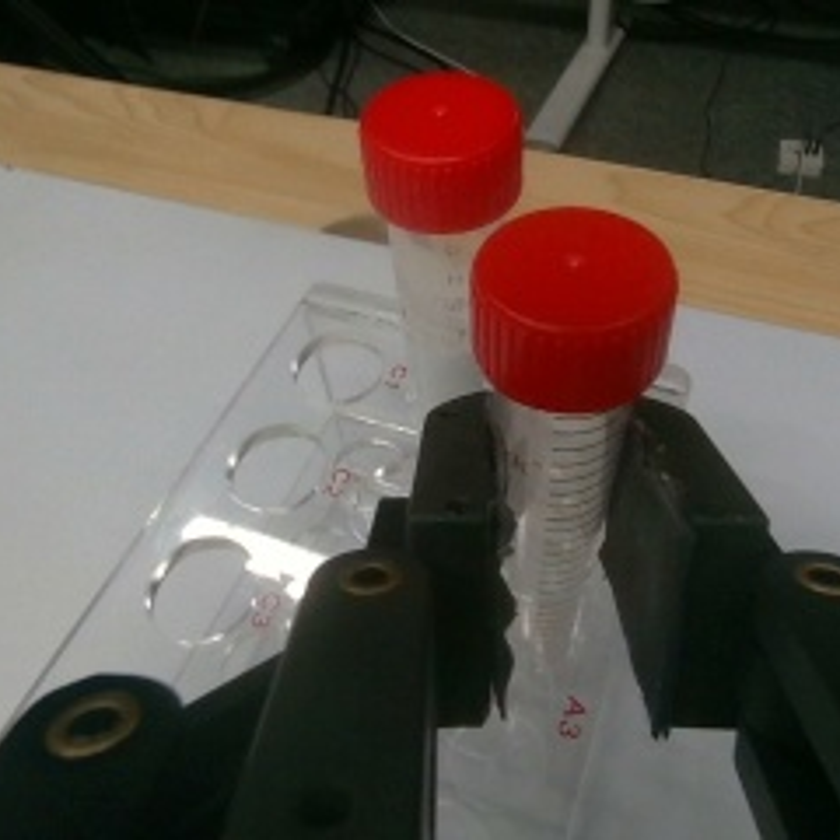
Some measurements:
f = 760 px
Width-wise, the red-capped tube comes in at 1.7 cm.
